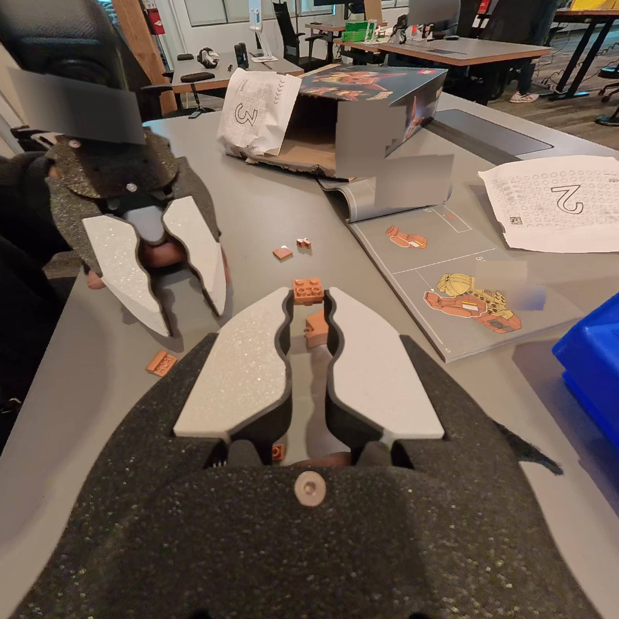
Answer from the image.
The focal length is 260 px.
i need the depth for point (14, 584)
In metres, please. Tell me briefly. Approximately 0.126m.
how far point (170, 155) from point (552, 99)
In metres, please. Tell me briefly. Close to 5.267m.
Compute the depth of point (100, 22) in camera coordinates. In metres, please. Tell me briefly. About 0.115m from the camera.
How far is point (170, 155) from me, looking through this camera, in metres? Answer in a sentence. The depth is 0.195m.
